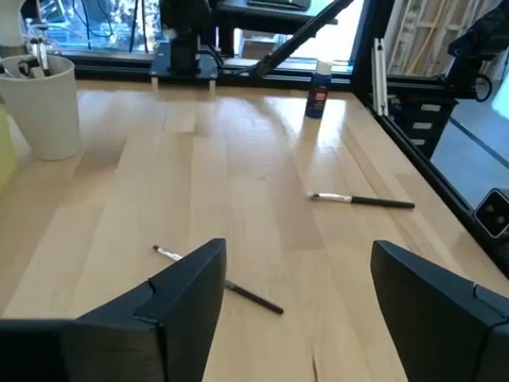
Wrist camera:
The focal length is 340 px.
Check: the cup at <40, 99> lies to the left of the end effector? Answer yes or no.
yes
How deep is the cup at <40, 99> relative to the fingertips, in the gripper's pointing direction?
0.290 metres
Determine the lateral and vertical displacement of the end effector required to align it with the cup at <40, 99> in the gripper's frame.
0.259 metres left; 0.026 metres up
